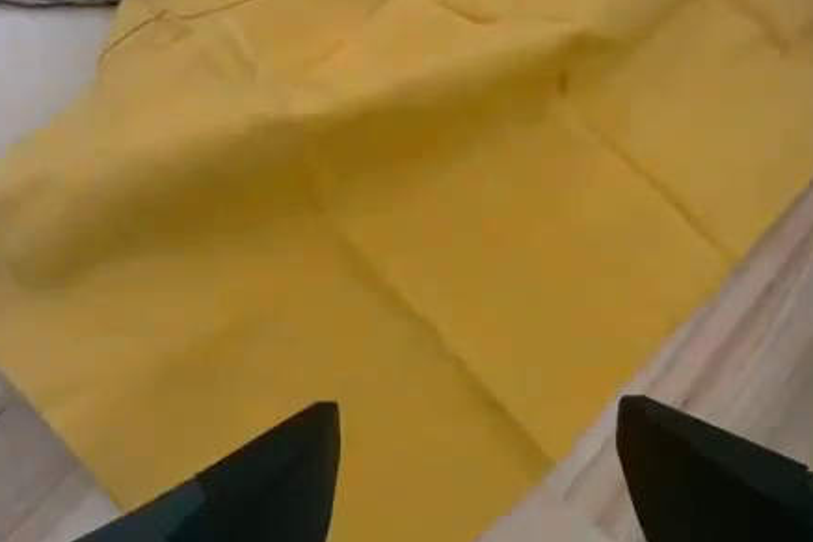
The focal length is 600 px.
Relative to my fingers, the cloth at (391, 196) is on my left.
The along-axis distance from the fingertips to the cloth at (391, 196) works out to 13.8 cm.
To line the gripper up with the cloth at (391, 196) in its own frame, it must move 2.1 cm up.
